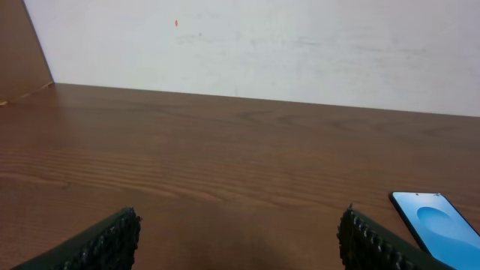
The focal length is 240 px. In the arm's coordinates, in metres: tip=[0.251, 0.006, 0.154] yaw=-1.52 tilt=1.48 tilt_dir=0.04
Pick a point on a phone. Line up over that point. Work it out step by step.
Phone: pixel (447, 238)
Spot straight below the gripper: below the picture
Gap right in the picture ≈ 0.249 m
Gap up in the picture ≈ 0.113 m
Picture right, in the arm's axes = (cos(yaw), sin(yaw)) = (cos(-1.52), sin(-1.52)) = (0.051, -0.999)
Picture up, in the arm's axes = (-sin(yaw), cos(yaw)) = (0.999, 0.051)
Move = gap right × picture right + gap up × picture up = 0.249 × (0.051, -0.999) + 0.113 × (0.999, 0.051) = (0.126, -0.243) m
New position = tip + move = (0.251, 0.006) + (0.126, -0.243) = (0.377, -0.237) m
Distance to move = √(0.126² + (-0.243)²) = 0.274 m
Lined up already (within 0.02 m)? 0.274 ≥ 0.02, so no
